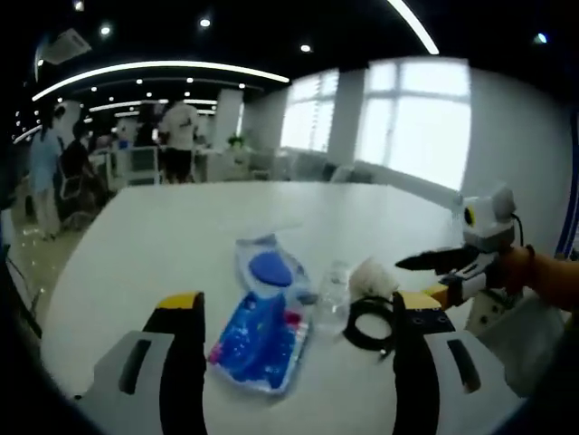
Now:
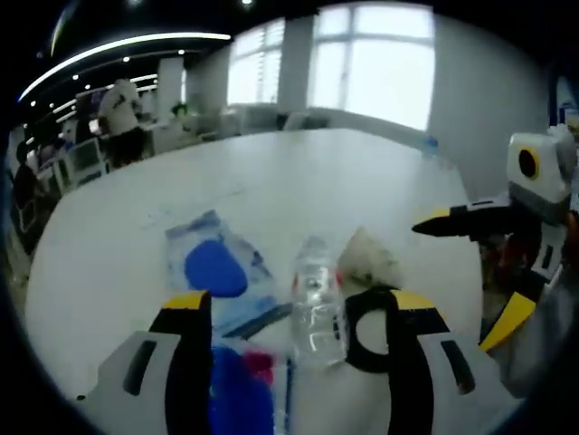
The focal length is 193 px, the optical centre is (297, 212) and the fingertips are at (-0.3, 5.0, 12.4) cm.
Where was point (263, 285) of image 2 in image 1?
[302, 284]
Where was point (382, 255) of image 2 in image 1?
[381, 275]
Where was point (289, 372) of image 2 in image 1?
[309, 332]
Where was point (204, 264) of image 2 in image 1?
[264, 265]
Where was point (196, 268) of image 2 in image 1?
[258, 267]
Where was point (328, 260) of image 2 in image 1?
[347, 273]
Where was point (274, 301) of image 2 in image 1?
[308, 293]
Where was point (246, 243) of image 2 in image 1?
[293, 258]
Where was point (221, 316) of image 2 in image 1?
[272, 296]
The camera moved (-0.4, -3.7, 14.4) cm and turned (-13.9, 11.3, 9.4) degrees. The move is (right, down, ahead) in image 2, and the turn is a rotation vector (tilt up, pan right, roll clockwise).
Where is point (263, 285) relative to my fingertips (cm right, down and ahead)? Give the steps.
In image 1: (302, 284)
Lens distortion: small
Without the rotation = (302, 284) rotated by (13.9, -11.3, -9.4) degrees = (272, 236)
Parallax in y = 236 - 285 = -49 px
Pixels from centre = 236 - 212 = 24 px
Depth = (focal length * move down - pixels from centre * move ahead) / parallax = (193 * (-3.7) - 24 * 14.4) / (-49) = (-714.1 - 345.6) / (-49) = -1059.7 / (-49) = 21.6 cm
Right of the camera ~ -4.0 cm
Down from the camera ~ 8.8 cm
From the fingertips = (right, down, depth) - fingertips = (-4.0, 8.8, 21.6) - (-0.3, 5.0, 12.4) = (-3.7, 3.8, 9.2) cm
If I closed now, would that point be between the fingertips? no
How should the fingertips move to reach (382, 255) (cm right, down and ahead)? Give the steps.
In image 1: (381, 275)
Lens distortion: too large to triangulate
Depth by eye ~ 21.2 cm
Right of the camera ~ 10.2 cm
Down from the camera ~ 5.2 cm
From the fingertips = (right, down, depth) - fingertips = (10.2, 5.2, 21.2) - (-0.3, 5.0, 12.4) = (10.5, 0.2, 8.8) cm
If I closed now, would that point be between the fingertips? no
